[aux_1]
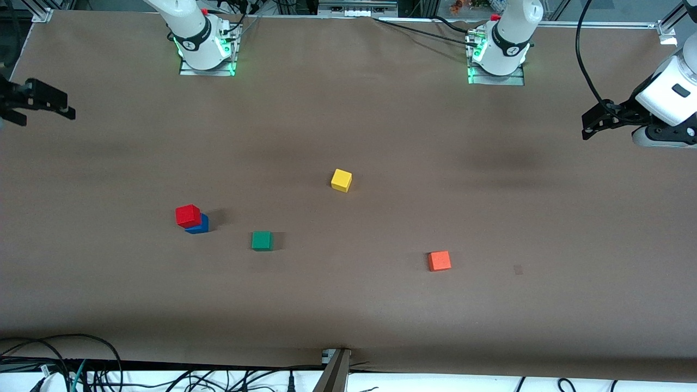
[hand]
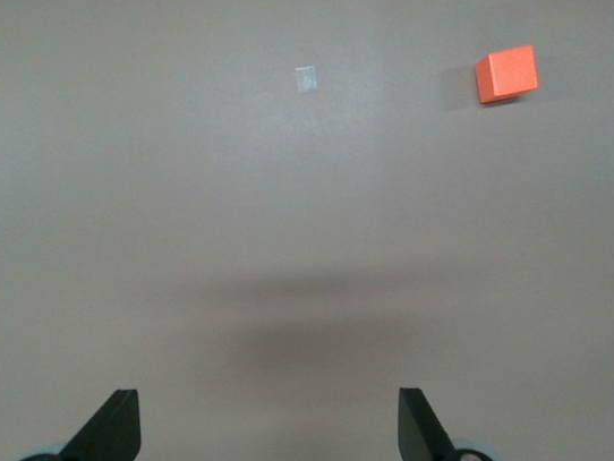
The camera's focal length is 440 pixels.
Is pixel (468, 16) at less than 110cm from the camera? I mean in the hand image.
Yes.
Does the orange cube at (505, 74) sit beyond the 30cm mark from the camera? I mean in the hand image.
Yes.
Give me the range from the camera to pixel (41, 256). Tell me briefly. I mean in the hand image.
The range from the camera to pixel (41, 256) is 59.5cm.
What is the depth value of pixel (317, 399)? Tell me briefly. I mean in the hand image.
Pixel (317, 399) is at a depth of 60.7cm.
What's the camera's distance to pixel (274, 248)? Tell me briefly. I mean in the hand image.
The distance from the camera to pixel (274, 248) is 58.4cm.
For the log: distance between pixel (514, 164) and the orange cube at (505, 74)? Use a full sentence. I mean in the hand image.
In the real scene, pixel (514, 164) and the orange cube at (505, 74) are separated by 11.6cm, point to point.
